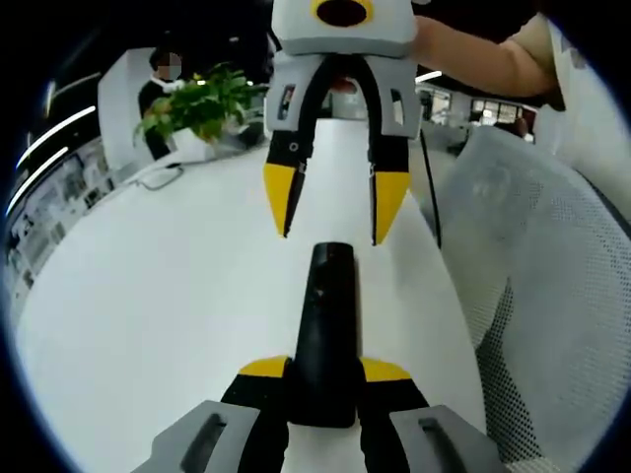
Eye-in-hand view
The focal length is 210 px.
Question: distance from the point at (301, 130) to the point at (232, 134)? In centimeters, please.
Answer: A string stretched from the point at (301, 130) to the point at (232, 134) would measure 56 cm.

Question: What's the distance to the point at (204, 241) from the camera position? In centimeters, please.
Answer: The point at (204, 241) has a depth from the camera of 22 cm.

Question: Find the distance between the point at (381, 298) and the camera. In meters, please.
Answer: The distance between the lens and the point at (381, 298) is 0.16 m.

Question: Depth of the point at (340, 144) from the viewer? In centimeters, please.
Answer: The distance between the lens and the point at (340, 144) is 58 cm.

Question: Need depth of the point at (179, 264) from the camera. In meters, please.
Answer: The depth of the point at (179, 264) is 0.19 m.

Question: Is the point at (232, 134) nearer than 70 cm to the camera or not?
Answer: yes

